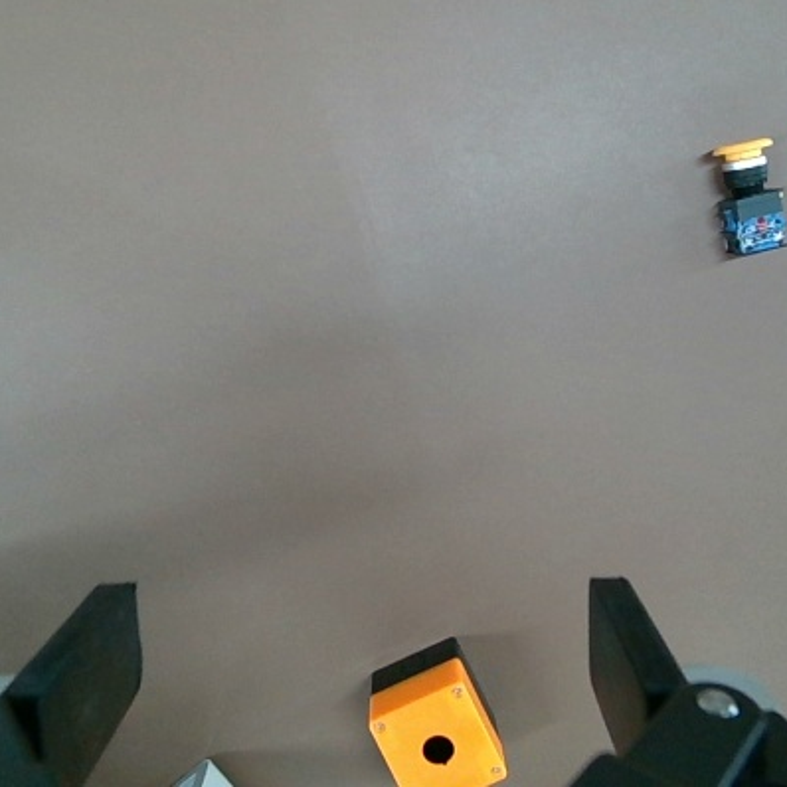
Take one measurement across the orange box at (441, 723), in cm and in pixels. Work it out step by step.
Actual size: about 7.7 cm
Endpoints: (382, 750), (485, 705)
Apparent size = sqrt((485 - 382)^2 + (750 - 705)^2) = 112 px
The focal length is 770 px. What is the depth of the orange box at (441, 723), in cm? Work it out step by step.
Distance from the camera = focal length * actual size / apparent size = 770 * 7.7 / 112 = 52.9 cm
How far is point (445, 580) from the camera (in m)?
0.58
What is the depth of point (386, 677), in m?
0.57
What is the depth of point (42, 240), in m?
0.55
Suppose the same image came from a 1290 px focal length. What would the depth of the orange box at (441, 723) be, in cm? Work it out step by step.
Distance from the camera = focal length * actual size / apparent size = 1290 * 7.7 / 112 = 88.7 cm
